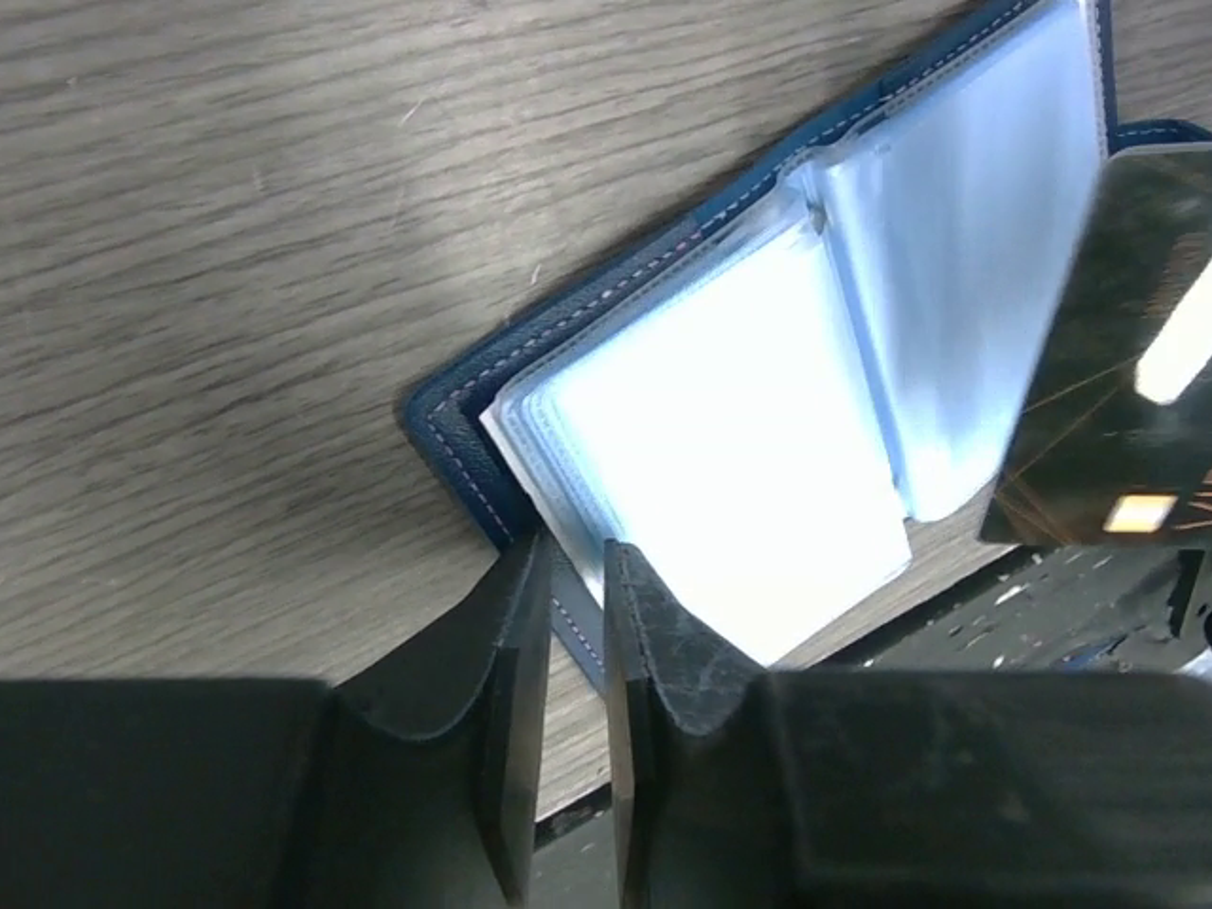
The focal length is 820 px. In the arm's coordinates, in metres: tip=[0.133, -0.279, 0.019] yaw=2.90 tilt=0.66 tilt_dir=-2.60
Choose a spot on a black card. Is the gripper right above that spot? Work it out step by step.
Black card: pixel (1192, 468)
Where the gripper would land: (569, 557)
Gap right in the image ≈ 0.095 m
Gap up in the image ≈ 0.019 m
Image right, in the arm's axes = (cos(yaw), sin(yaw)) = (cos(2.90), sin(2.90)) = (-0.971, 0.239)
Image up, in the arm's axes = (-sin(yaw), cos(yaw)) = (-0.239, -0.971)
Move = gap right × image right + gap up × image up = 0.095 × (-0.971, 0.239) + 0.019 × (-0.239, -0.971) = (-0.097, 0.004) m
Target = tip + move = (0.133, -0.279) + (-0.097, 0.004) = (0.036, -0.275) m
Distance to move = √((-0.097)² + 0.004²) = 0.097 m
Lined up (within 0.02 m)? 0.097 ≥ 0.02, so no
